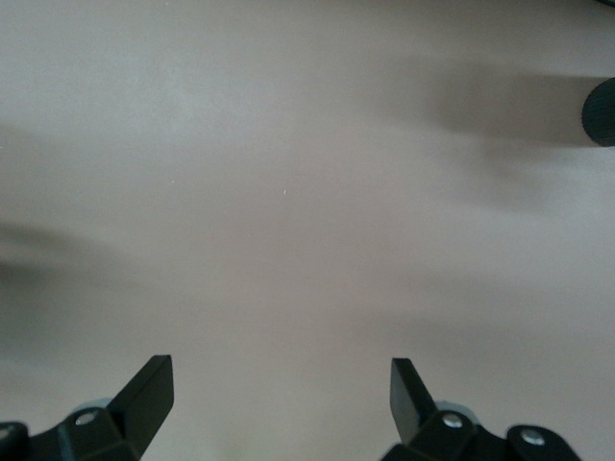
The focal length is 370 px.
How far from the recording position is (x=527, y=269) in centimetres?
56.2

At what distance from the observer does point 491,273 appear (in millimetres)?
566

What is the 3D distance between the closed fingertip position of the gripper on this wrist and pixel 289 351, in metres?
0.461

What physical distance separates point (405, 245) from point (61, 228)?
1.792 feet

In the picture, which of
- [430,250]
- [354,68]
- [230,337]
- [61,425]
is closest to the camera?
[61,425]

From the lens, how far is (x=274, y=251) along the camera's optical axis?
58.0cm

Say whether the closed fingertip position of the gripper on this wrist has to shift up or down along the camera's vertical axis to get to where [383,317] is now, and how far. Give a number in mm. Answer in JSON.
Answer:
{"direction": "down", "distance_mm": 75}

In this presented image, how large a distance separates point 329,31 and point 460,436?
0.544m

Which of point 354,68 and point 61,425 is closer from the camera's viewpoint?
point 61,425

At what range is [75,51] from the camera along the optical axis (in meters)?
0.547

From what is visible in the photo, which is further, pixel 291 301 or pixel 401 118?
pixel 291 301

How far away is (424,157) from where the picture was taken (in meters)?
0.544

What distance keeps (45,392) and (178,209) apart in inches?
16.16

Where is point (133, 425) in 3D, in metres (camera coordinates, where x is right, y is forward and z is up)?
(-0.056, 0.116, -0.061)

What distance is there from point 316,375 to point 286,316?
11.1cm

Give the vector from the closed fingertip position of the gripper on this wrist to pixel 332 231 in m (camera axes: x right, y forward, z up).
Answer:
(0.046, 0.406, 0.060)

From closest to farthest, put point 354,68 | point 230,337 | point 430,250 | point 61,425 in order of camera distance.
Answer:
point 61,425, point 354,68, point 430,250, point 230,337

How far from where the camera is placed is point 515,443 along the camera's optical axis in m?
0.094

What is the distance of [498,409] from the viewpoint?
599mm

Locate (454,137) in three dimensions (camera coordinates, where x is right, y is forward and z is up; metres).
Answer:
(0.209, 0.538, 0.137)

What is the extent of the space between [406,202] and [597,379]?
1.365 ft

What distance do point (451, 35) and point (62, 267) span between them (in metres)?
0.694

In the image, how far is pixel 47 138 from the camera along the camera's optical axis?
57.0 centimetres

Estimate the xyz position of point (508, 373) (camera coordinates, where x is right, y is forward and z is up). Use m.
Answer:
(0.318, 0.589, -0.226)

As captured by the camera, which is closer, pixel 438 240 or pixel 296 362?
pixel 438 240

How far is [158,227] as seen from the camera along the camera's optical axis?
0.584 metres

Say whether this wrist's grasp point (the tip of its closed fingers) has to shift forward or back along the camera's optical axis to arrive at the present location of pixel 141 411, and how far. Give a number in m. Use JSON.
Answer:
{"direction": "back", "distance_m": 0.042}
